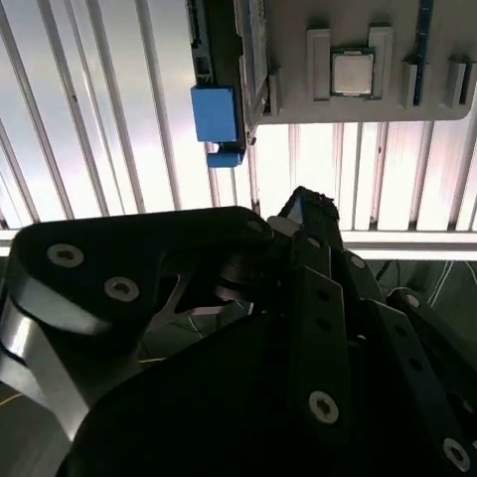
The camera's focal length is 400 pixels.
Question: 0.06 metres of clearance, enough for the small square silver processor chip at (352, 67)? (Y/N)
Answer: Y

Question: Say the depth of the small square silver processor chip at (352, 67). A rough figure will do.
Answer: 0.31 metres

